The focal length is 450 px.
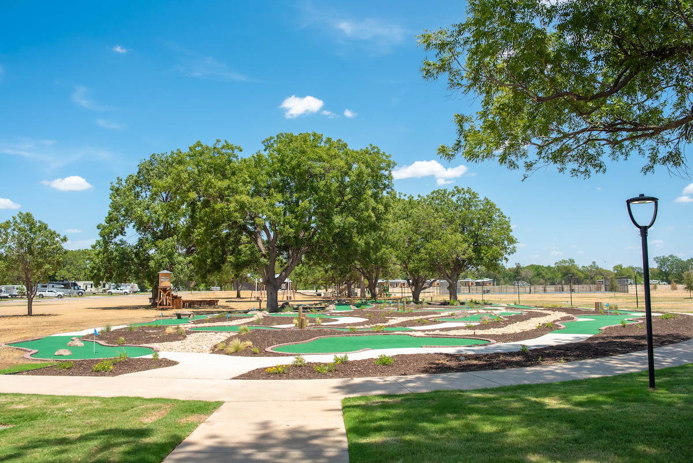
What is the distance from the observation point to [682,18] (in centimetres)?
827

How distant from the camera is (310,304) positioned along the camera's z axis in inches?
1601

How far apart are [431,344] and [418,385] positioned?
255 inches

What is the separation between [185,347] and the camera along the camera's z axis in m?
14.4

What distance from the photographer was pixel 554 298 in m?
56.3

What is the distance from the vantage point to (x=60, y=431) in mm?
5559

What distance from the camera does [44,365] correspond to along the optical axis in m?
10.9

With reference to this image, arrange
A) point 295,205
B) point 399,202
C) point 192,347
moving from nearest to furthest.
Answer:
point 192,347 → point 295,205 → point 399,202

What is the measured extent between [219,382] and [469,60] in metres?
8.79

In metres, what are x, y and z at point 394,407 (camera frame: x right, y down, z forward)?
(0.71, 2.60, 6.66)

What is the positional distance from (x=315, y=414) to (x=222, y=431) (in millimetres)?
1406

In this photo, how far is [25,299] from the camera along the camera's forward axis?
68875 millimetres

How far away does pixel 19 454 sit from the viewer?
15.4 feet

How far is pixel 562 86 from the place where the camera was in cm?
972

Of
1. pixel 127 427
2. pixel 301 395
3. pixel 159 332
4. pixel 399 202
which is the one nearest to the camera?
pixel 127 427

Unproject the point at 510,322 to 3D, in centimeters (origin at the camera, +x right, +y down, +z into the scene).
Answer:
(772, 429, 2112)

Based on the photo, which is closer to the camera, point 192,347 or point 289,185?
point 192,347

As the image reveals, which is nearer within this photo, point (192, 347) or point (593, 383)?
point (593, 383)

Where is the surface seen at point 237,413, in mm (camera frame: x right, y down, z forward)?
(-1621, 2685, 6656)

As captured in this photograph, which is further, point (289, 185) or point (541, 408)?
point (289, 185)

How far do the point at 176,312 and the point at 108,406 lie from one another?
83.2 ft

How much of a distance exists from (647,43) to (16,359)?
17477 millimetres

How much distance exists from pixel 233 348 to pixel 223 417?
6865 mm
